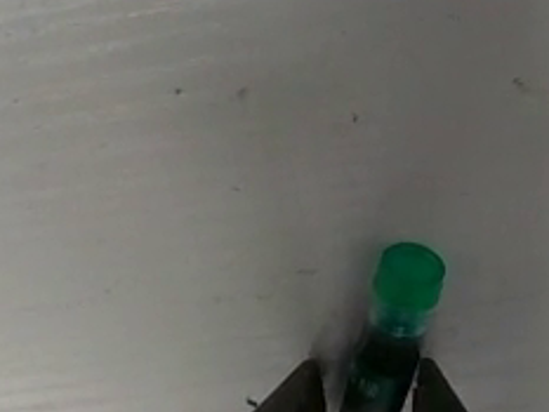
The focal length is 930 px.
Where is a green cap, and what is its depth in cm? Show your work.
Pixel: (401, 288)
Edges: (373, 278), (444, 278)
Span in pixels = 444 - 373 = 71 px
Actual span ≈ 1.0 cm
Depth = focal length * actual span / span in pixels = 930 * 1.0 / 71 = 13.1 cm
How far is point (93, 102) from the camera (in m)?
0.12
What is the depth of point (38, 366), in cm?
14.6
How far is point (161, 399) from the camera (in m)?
0.15
